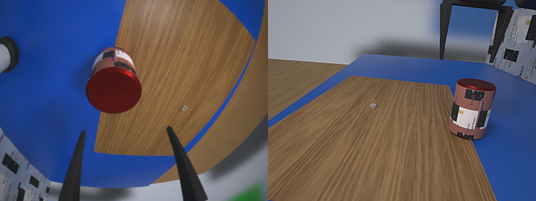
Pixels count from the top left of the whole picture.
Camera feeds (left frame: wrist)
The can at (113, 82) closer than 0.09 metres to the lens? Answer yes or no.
No.
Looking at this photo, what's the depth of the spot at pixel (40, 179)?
Maybe 59.9 centimetres.
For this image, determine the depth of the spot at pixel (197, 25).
Approximately 20.7 centimetres.
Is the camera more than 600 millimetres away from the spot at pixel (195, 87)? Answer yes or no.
No.
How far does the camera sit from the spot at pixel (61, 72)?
Its depth is about 23.3 centimetres.
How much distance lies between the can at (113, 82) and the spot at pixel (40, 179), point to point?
Looks like 100.6 centimetres.
